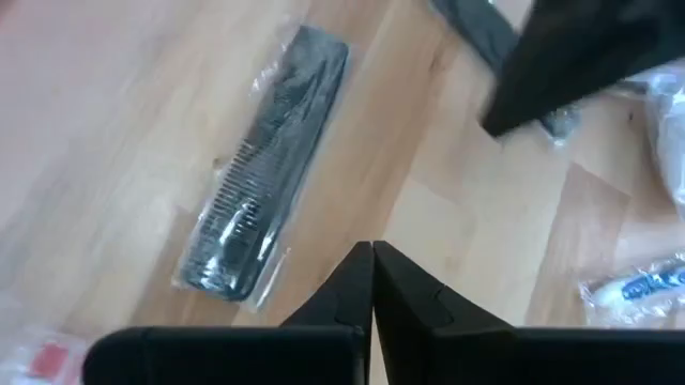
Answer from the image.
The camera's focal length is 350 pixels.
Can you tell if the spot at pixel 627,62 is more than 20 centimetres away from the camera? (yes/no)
No

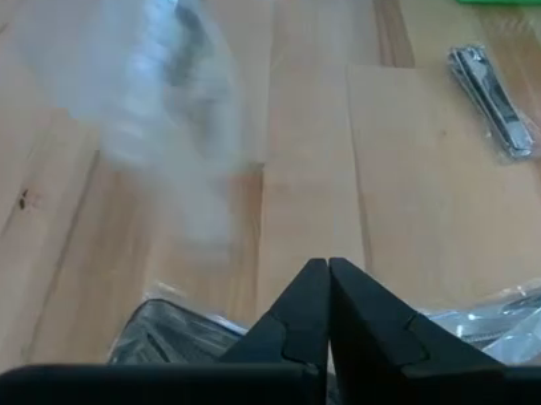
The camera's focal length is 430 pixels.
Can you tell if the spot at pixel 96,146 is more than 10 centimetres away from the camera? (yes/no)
Yes

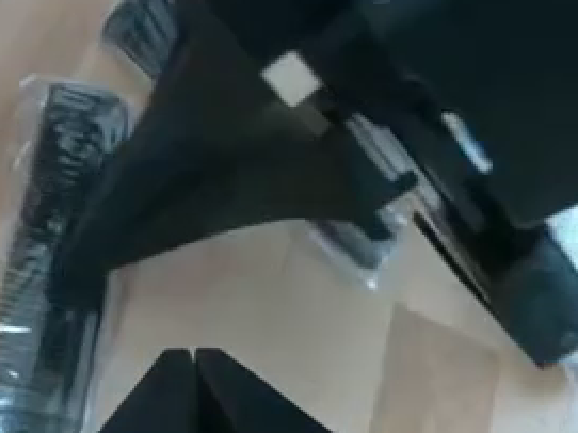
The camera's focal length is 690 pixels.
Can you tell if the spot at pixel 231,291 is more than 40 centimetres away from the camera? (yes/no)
No

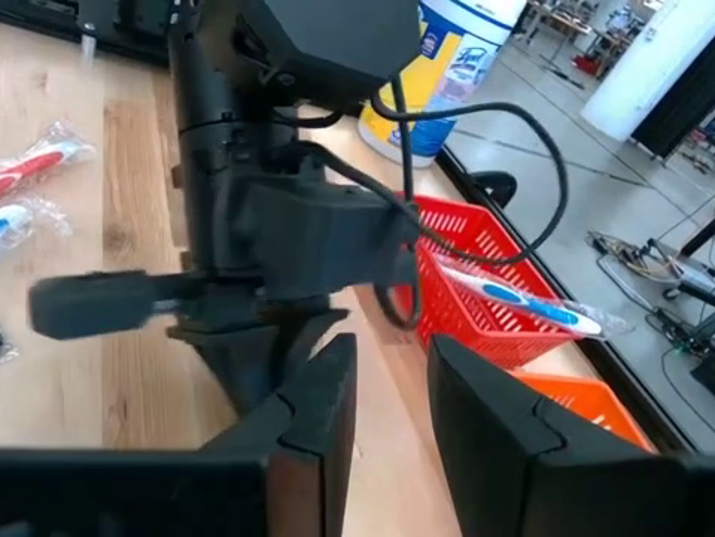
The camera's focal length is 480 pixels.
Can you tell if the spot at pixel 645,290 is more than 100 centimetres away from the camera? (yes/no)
Yes

